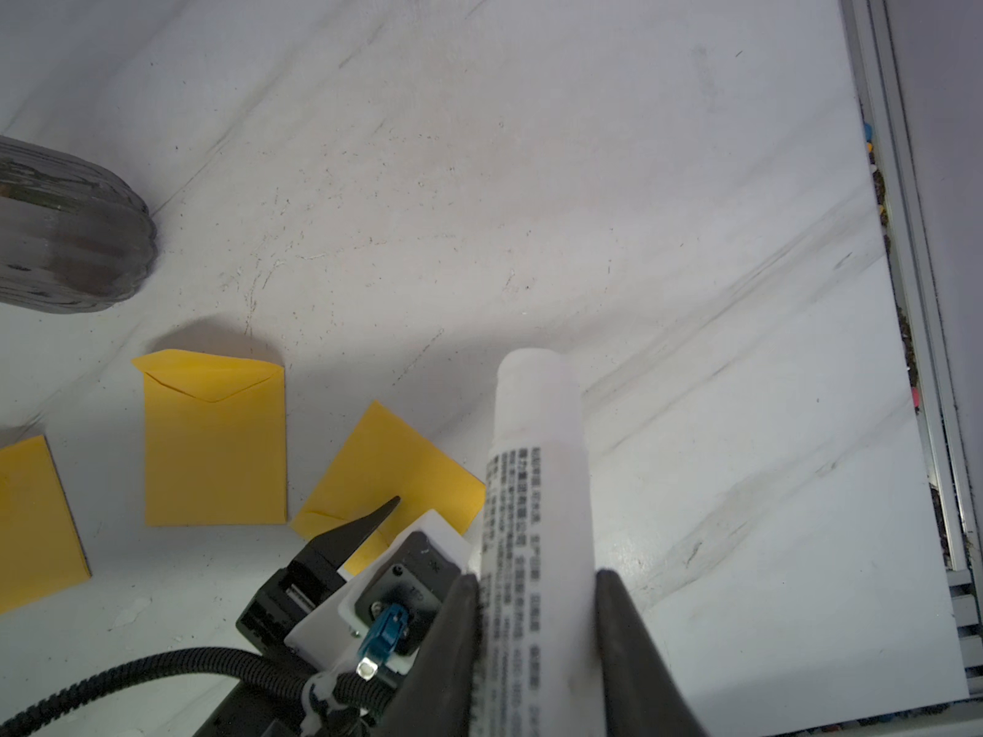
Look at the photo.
- Starting from the centre of the picture, which direction leads away from the yellow envelope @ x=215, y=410, right or left?
- Right
- Panning which way, right or left, would bring the yellow envelope through the centre of the view before it exits?
- Left
